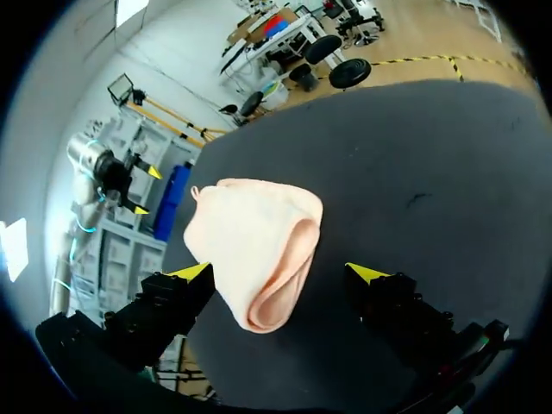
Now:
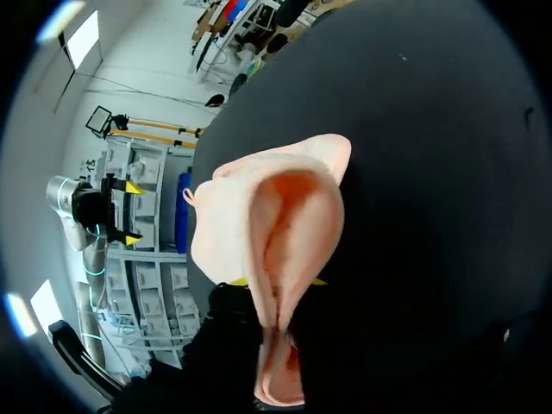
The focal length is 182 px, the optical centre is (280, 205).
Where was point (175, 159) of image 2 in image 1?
[175, 150]
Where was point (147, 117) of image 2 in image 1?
[162, 101]
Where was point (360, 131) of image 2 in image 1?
[313, 186]
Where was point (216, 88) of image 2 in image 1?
[232, 94]
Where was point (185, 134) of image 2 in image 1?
[192, 130]
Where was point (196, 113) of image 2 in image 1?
[208, 114]
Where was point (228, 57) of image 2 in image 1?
[253, 69]
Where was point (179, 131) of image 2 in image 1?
[188, 125]
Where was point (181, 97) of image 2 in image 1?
[199, 93]
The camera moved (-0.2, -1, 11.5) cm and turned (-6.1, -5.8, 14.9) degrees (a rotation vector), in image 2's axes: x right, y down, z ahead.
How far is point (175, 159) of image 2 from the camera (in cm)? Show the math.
In image 1: (175, 150)
Lens distortion: too large to triangulate
Depth by eye ~ 185.8 cm
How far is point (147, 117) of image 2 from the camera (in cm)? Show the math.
In image 1: (162, 101)
Lens distortion: too large to triangulate
Depth by eye ~ 159.3 cm
